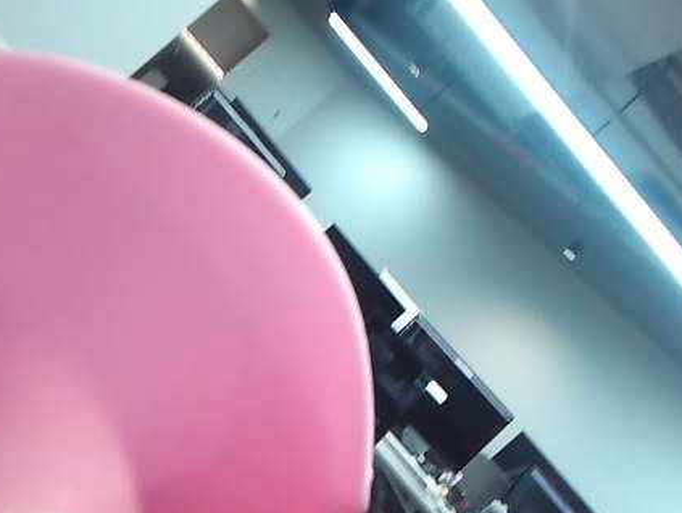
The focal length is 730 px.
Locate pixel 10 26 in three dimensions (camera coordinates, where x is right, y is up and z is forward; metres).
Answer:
(-0.840, 0.584, 1.824)

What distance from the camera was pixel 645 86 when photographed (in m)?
3.517

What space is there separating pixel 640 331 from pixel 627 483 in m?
0.916

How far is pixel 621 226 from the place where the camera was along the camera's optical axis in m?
4.846

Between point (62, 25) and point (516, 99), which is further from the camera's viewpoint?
point (516, 99)

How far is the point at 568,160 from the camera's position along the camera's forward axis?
16.096ft

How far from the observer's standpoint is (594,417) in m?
4.528

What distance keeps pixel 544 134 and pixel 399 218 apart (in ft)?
3.716

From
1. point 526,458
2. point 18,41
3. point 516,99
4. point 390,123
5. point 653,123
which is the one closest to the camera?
point 18,41

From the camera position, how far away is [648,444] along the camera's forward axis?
443.0 cm

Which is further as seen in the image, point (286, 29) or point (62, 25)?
point (286, 29)

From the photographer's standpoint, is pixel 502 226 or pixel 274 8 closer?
pixel 502 226

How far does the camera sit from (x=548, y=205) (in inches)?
201.92

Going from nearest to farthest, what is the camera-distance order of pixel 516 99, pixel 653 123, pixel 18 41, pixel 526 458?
pixel 18 41, pixel 653 123, pixel 526 458, pixel 516 99

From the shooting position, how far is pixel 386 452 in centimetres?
339.2

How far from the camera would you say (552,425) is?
14.901 feet

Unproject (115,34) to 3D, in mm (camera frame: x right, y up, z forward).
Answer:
(-626, 615, 1995)

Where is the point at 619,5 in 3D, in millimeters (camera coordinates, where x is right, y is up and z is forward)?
(1232, 1109, 3235)

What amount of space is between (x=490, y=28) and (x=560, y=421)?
93.44 inches

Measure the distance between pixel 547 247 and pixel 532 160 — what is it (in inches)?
25.83

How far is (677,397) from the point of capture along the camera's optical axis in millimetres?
4495

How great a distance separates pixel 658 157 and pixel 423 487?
2010 millimetres

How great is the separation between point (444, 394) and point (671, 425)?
1728mm
